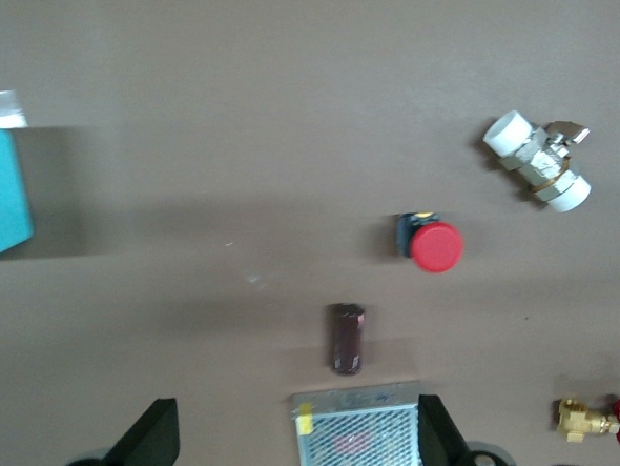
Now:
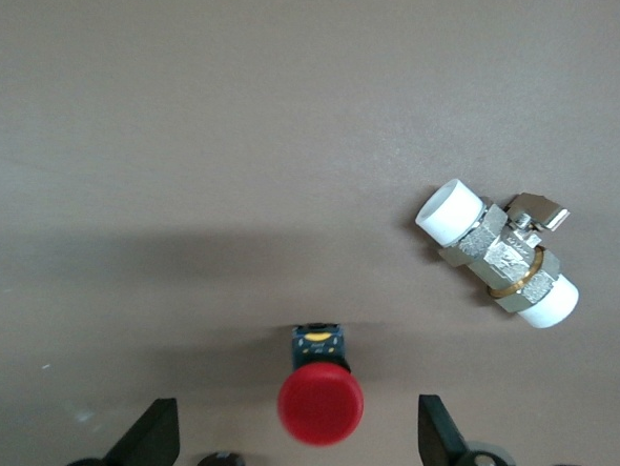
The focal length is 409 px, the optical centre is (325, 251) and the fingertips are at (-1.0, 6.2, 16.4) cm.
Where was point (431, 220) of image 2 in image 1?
[496, 138]
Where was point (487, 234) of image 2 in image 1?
[535, 146]
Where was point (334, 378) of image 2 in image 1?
[443, 230]
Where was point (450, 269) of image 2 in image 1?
[503, 175]
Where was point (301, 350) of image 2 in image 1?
[412, 224]
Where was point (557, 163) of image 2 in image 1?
[580, 99]
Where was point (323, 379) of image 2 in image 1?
[436, 231]
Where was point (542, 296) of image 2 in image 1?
[566, 188]
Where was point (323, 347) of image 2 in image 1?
[427, 221]
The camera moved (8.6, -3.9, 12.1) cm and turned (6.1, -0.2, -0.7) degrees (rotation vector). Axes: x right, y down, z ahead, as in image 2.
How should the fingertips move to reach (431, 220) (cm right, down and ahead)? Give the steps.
Match in image 1: (496, 138)
Lens distortion: small
With the camera's turn undone = (496, 138) rotated by (-6.1, 0.2, 0.7) degrees = (495, 186)
Disparity in x = 495 − 431 = 64 px
Pixels from centre = 495 − 325 = 170 px
Depth = (focal length × move right − pixels from centre × move ahead) ÷ disparity = (409 × 8.6 − 170 × 12.1) ÷ 64 = (3517.4 − 2057) ÷ 64 = 1460.4 ÷ 64 = 22.8 cm
Right of the camera = (x − centre x) × depth ÷ focal length = (431 − 325) × 22.8 ÷ 409 = 5.9 cm
Down from the camera = (y − centre y) × depth ÷ focal length = (220 − 251) × 22.8 ÷ 409 = -1.7 cm
Offset = (right, down, depth) − fingertips = (5.9, -1.7, 22.8) − (-1.0, 6.2, 16.4) = (6.9, -7.9, 6.4) cm
Between the fingers? no
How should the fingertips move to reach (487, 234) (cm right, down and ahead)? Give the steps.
Match in image 1: (535, 146)
Lens distortion: small
With the camera's turn undone = (535, 146) rotated by (-6.1, 0.2, 0.7) degrees = (533, 194)
Disparity in x = 533 − 487 = 46 px
Pixels from centre = 533 − 325 = 208 px
Depth = (focal length × move right − pixels from centre × move ahead) ÷ disparity = (409 × 8.6 − 208 × 12.1) ÷ 46 = (3517.4 − 2516.8) ÷ 46 = 1000.6 ÷ 46 = 21.8 cm
Right of the camera = (x − centre x) × depth ÷ focal length = (487 − 325) × 21.8 ÷ 409 = 8.6 cm
Down from the camera = (y − centre y) × depth ÷ focal length = (234 − 251) × 21.8 ÷ 409 = -0.9 cm
Offset = (right, down, depth) − fingertips = (8.6, -0.9, 21.8) − (-1.0, 6.2, 16.4) = (9.6, -7.1, 5.4) cm
Between the fingers? no
